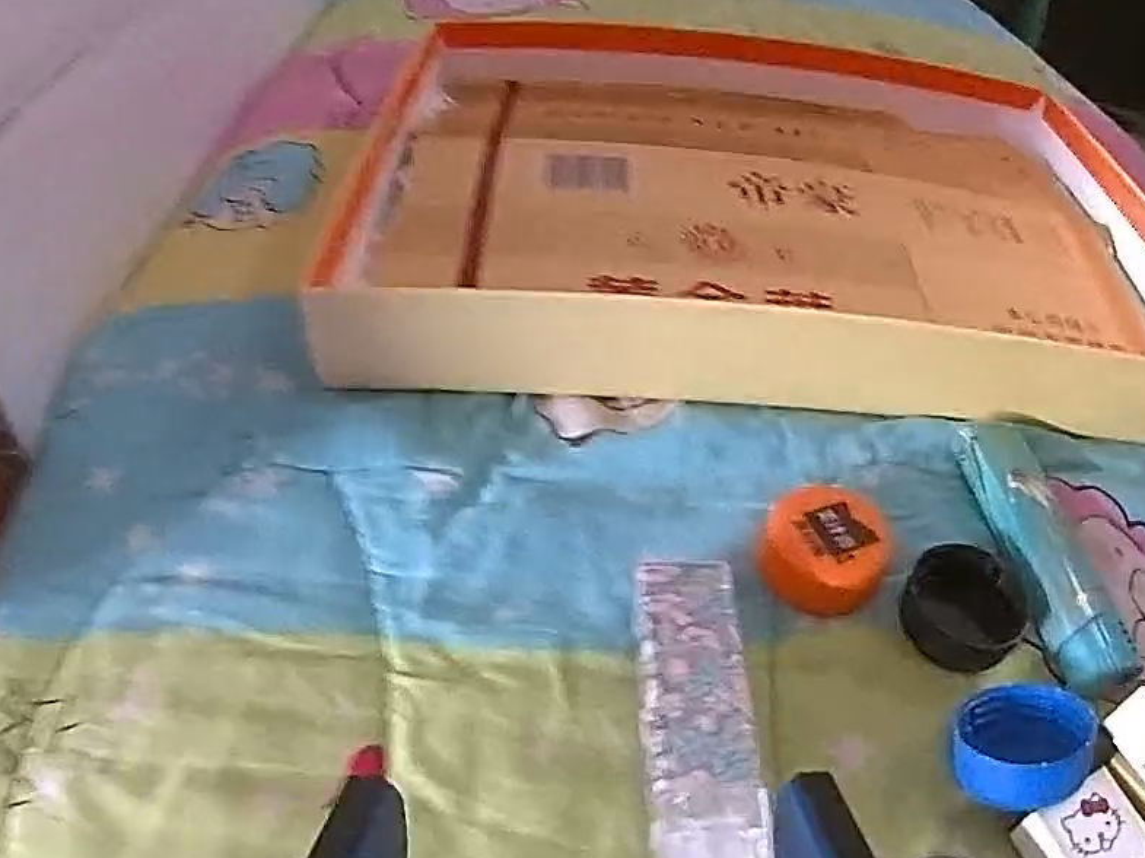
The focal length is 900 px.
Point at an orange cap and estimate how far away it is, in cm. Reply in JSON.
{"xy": [826, 553], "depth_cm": 19.5}
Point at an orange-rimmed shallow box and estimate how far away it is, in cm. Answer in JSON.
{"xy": [616, 212], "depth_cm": 29.0}
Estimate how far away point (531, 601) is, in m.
0.196
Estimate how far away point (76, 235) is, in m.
0.246
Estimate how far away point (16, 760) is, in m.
0.161
